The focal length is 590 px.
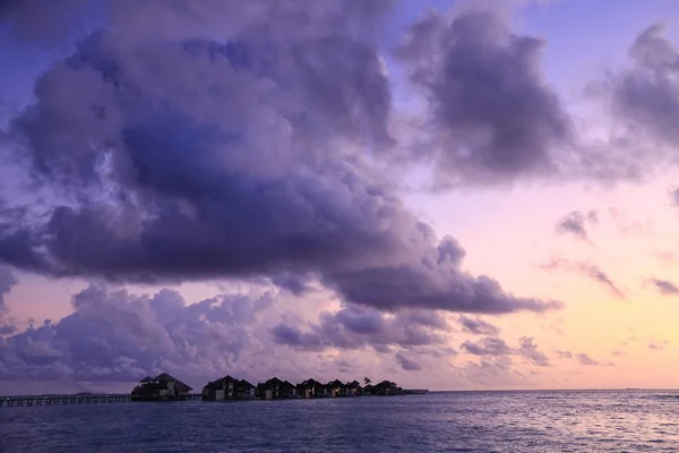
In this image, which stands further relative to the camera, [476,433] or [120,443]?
[476,433]

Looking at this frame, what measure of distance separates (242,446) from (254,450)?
3510 mm

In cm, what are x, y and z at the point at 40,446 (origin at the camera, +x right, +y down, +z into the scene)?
(-3272, 2406, 6444)

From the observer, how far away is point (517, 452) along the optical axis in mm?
58469

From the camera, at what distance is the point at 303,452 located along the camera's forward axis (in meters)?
58.2

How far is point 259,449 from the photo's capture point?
60906mm

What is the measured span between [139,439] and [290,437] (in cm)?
1789

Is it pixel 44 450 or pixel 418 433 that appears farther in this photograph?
pixel 418 433

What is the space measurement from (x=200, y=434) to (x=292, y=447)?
21.0m

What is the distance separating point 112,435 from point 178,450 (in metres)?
20.5

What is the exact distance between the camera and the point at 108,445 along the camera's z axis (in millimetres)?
64688

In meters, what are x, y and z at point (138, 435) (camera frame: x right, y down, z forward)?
(-25.96, 26.98, 76.19)

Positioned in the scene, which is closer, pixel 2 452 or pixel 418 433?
pixel 2 452

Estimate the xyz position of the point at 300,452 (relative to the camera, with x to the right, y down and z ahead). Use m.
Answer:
(-3.85, 22.28, 58.19)

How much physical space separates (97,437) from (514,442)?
5075 cm

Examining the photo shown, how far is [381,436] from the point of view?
2879 inches

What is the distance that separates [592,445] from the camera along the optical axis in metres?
64.3

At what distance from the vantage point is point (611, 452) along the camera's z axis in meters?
58.9

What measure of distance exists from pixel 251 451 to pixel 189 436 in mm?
18745

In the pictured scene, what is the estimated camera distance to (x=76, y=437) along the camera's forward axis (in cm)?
7394

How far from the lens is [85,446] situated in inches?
2500
